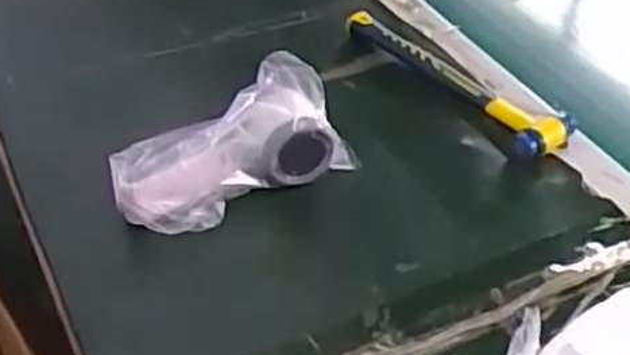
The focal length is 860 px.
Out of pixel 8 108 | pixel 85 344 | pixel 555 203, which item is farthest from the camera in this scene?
pixel 8 108

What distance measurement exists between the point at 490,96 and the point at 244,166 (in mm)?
235

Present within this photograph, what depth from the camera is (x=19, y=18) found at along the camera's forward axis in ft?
2.817

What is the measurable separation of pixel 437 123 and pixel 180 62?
0.813ft

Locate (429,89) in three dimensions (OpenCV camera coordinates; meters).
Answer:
(0.101, -0.077, 0.762)

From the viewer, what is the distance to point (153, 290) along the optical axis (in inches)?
23.33

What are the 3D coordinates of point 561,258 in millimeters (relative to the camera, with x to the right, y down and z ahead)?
(176, 58, 610)

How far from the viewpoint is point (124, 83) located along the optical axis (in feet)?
2.531

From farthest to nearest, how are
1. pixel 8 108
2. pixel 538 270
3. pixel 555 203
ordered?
pixel 8 108 > pixel 555 203 > pixel 538 270

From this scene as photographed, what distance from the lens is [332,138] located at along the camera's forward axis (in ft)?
2.156

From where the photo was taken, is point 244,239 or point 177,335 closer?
point 177,335

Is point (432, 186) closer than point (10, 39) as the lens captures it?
Yes

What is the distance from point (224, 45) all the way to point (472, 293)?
1.207 feet

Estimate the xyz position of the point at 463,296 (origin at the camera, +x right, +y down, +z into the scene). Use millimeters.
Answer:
(101, 81, 584)

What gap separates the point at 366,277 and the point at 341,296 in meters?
0.026

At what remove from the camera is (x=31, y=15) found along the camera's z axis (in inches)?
33.94

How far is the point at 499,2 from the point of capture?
2.792 meters

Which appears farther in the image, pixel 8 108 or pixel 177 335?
pixel 8 108

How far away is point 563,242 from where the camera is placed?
24.60 inches

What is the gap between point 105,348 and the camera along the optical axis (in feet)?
1.774

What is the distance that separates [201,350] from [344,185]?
19.5cm

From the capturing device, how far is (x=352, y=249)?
634 millimetres

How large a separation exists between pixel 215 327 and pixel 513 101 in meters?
0.347
